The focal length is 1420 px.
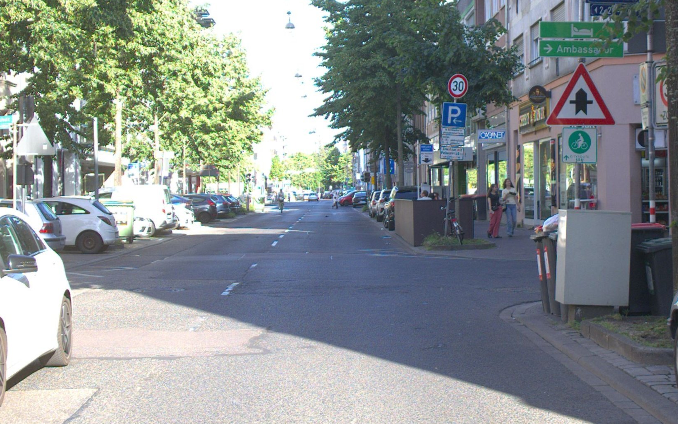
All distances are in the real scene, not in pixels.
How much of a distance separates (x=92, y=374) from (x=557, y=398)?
3.87 meters

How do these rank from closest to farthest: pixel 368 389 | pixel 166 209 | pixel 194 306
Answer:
1. pixel 368 389
2. pixel 194 306
3. pixel 166 209

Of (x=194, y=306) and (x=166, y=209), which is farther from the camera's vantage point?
(x=166, y=209)

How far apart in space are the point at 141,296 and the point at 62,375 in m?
8.10

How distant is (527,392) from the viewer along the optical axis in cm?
1095

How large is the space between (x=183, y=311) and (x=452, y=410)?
8261 mm

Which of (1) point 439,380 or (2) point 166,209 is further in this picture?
(2) point 166,209

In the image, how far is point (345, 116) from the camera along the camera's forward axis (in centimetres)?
7798

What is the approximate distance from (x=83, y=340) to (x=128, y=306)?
5.79m

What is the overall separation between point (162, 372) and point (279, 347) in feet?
7.38

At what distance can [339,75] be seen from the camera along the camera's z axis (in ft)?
245

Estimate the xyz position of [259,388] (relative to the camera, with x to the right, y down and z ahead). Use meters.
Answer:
(-0.62, 1.37, 11.08)

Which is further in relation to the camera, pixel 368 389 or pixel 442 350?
pixel 442 350

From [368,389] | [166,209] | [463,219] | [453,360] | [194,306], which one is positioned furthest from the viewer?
[166,209]

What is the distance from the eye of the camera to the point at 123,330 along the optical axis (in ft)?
50.9

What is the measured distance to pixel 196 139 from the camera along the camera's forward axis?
6449 centimetres

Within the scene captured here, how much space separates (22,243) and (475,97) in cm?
2704

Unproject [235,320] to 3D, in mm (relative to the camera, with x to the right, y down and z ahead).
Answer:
(-1202, 1247, 16437)

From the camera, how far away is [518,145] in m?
51.0

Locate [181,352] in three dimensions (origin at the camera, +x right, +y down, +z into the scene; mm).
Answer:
(-1510, 1341, 13625)

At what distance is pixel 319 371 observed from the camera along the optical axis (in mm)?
12073

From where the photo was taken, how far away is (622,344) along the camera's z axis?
13028 mm

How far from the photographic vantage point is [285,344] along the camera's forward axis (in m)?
14.3
